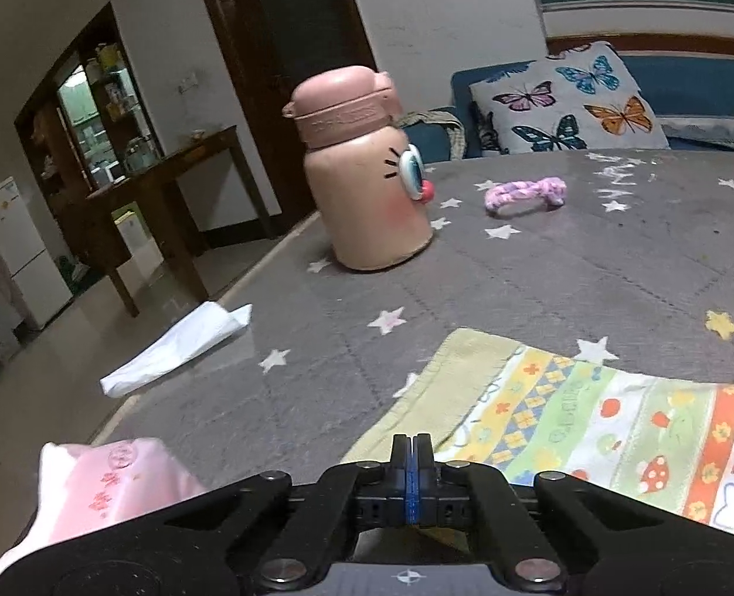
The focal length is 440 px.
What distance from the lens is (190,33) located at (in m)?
2.126

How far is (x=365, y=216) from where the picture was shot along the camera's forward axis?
12.22 inches

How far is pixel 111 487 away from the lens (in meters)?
0.129

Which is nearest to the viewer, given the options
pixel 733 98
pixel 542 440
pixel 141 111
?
pixel 542 440

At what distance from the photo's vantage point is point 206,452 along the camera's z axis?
0.218 metres

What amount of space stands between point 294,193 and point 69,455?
256.9 cm

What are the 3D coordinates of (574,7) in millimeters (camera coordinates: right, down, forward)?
(1033, -1581, 1736)

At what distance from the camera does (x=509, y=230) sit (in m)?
0.324

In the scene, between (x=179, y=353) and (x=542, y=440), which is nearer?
(x=542, y=440)

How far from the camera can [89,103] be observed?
331.5 cm

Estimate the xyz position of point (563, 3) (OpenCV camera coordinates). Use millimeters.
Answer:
(989, -1625, 1773)

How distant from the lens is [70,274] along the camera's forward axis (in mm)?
3641

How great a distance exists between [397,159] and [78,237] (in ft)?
14.453

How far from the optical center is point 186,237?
3.006 metres

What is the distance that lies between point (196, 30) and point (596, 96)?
220.0 centimetres

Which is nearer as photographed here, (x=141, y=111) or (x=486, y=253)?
(x=486, y=253)

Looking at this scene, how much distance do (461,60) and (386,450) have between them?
194.6cm

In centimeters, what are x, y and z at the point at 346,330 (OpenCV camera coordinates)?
(-1.3, 2.0, 27.6)

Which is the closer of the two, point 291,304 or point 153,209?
point 291,304

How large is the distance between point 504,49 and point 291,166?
4.658ft

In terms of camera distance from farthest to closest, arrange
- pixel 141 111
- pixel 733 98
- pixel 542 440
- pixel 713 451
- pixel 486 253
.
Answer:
1. pixel 141 111
2. pixel 733 98
3. pixel 486 253
4. pixel 542 440
5. pixel 713 451

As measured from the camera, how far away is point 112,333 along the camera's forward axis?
245.4 cm

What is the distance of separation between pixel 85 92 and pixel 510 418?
4.612 meters
